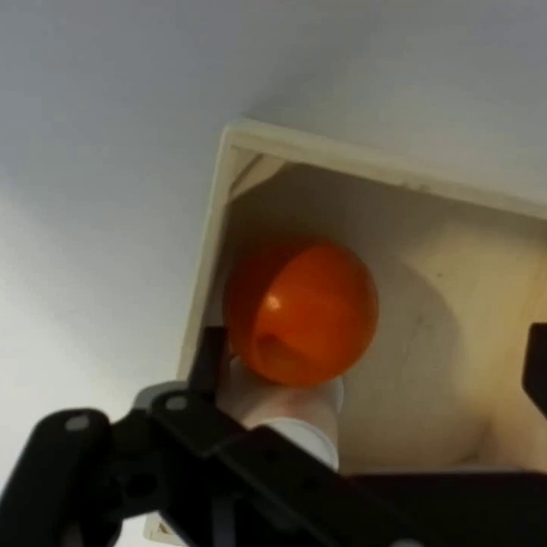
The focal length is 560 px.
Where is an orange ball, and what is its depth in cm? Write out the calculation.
Pixel: (311, 314)
Edge pixels: (224, 311), (377, 311)
Size in the image = 377 - 224 = 153 px
Actual size ≈ 4.8 cm
Depth = focal length × actual size / size in the image = 560 × 4.8 / 153 = 17.6 cm
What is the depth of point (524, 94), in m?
0.190
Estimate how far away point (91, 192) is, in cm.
20.0
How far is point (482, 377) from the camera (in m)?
0.220
